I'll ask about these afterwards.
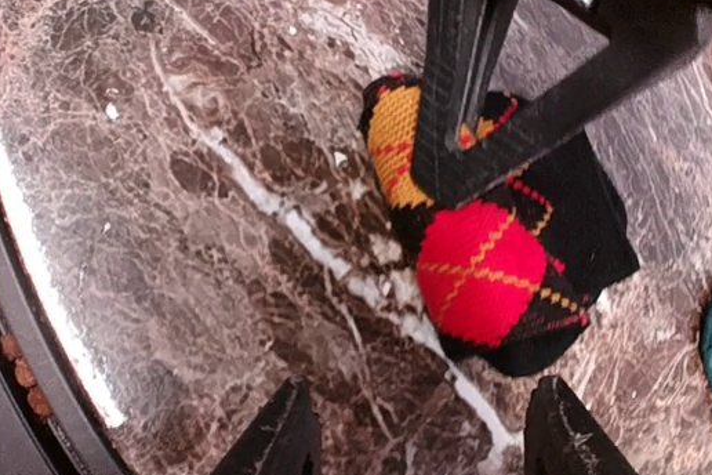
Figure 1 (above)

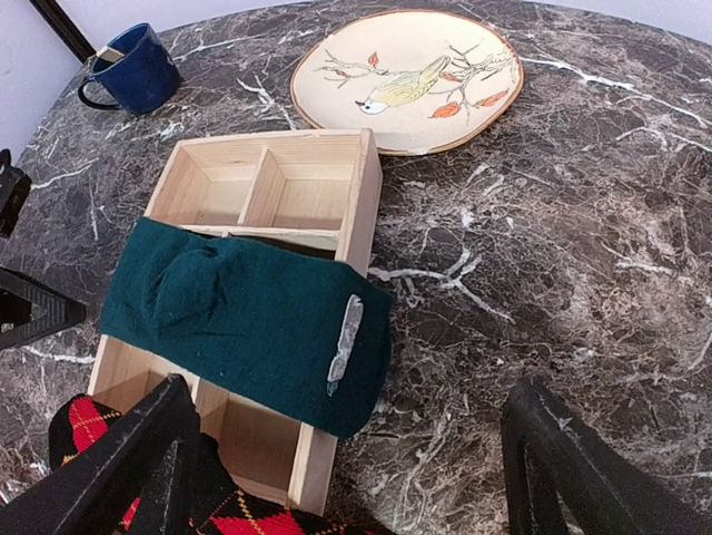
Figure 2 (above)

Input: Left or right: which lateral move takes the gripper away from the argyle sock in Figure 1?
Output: left
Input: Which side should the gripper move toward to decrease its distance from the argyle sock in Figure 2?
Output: left
